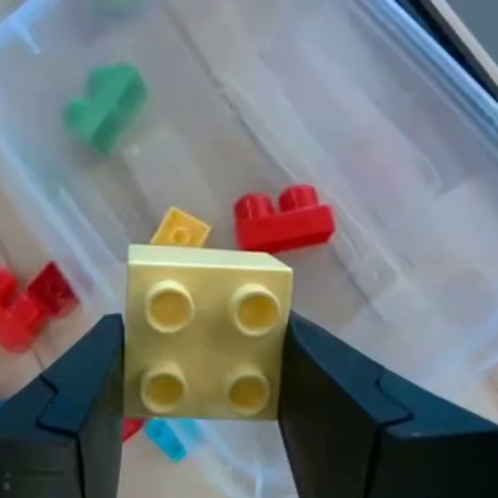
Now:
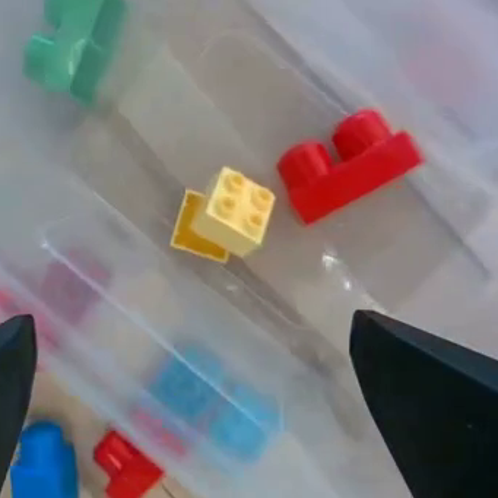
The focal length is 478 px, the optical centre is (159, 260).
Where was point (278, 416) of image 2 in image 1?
[209, 427]
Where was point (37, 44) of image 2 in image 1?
[76, 103]
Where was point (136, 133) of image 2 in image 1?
[134, 180]
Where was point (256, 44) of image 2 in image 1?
[233, 132]
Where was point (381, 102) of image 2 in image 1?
[319, 187]
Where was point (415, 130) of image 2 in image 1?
[342, 211]
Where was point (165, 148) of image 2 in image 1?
[154, 194]
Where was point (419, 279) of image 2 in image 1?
[336, 325]
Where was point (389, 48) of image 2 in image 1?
[328, 151]
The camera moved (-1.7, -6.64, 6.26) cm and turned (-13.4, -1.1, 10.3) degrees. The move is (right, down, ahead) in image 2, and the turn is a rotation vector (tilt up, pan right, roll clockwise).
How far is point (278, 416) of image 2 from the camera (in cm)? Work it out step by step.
Match in image 1: (209, 427)
Lens distortion: small
With the camera's turn undone = (209, 427) rotated by (13.4, 1.1, -10.3) degrees = (234, 298)
Shift in y = 298 - 416 = -118 px
Pixels from centre = 298 - 260 = 38 px
Depth = (focal length × move down - pixels from centre × move ahead) / shift = (478 × (-6.64) - 38 × 6.26) / (-118) = (-3173.92 - 237.88) / (-118) = -3411.8 / (-118) = 28.9 cm
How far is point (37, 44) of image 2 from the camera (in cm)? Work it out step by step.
Match in image 1: (76, 103)
Lens distortion: small
With the camera's turn undone = (76, 103) rotated by (13.4, 1.1, -10.3) degrees = (37, -13)
Shift in y = -13 - 44 = -57 px
Pixels from centre = -13 - 260 = -273 px
Depth = (focal length × move down - pixels from centre × move ahead) / shift = (478 × (-6.64) - (-273) × 6.26) / (-57) = (-3173.92 - (-1708.98)) / (-57) = -1464.94 / (-57) = 25.7 cm
